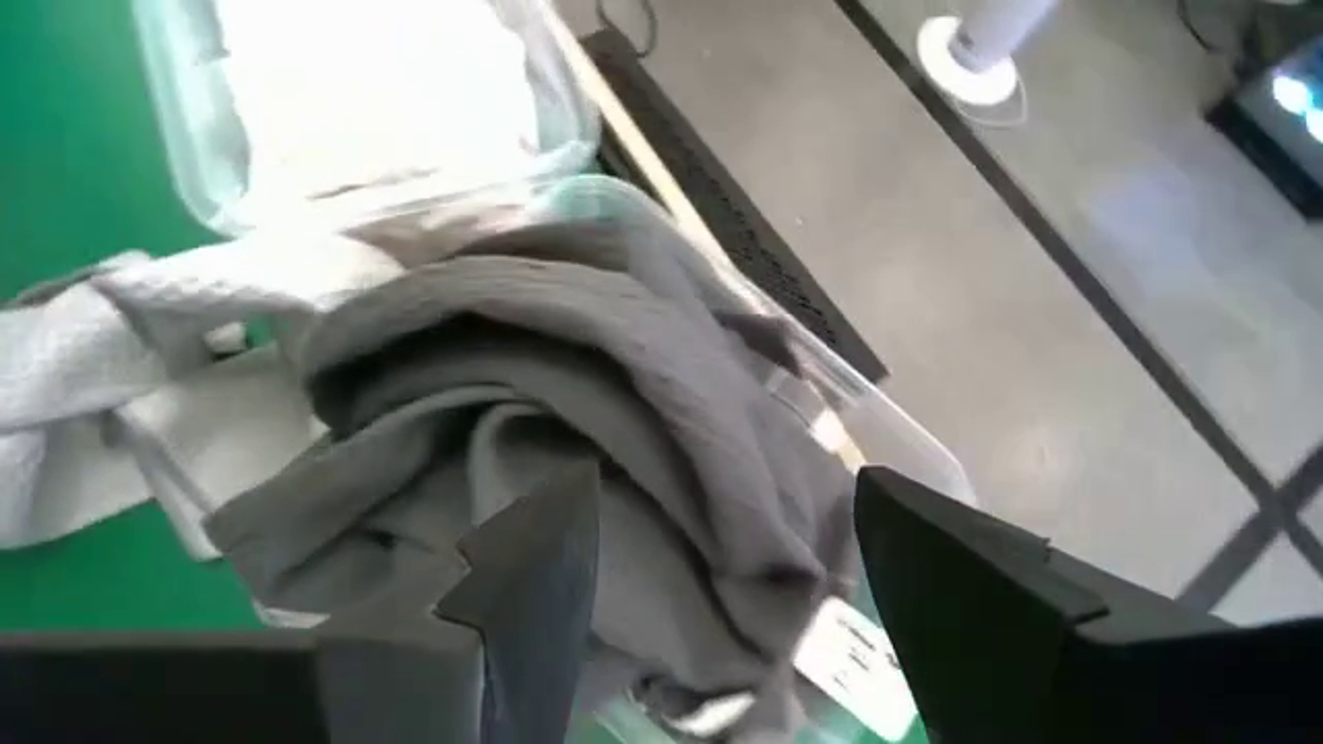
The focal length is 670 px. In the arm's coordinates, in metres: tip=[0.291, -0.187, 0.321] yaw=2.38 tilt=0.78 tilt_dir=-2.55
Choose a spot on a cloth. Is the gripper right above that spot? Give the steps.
Cloth: pixel (540, 354)
Going straight down, the gripper lands at: (626, 571)
Offset right in the picture ≈ -0.033 m
Offset up in the picture ≈ 0.065 m
Picture right, in the arm's axes = (cos(yaw), sin(yaw)) = (cos(2.38), sin(2.38)) = (-0.724, 0.690)
Picture up, in the arm's axes = (-sin(yaw), cos(yaw)) = (-0.690, -0.724)
Move = offset right × picture right + offset up × picture up = -0.033 × (-0.724, 0.690) + 0.065 × (-0.690, -0.724) = (-0.021, -0.070) m
Goal = tip + move = (0.291, -0.187) + (-0.021, -0.070) = (0.270, -0.257) m
Distance to move = √((-0.021)² + (-0.070)²) = 0.073 m
Lined up (within 0.02 m)? 0.073 ≥ 0.02, so no
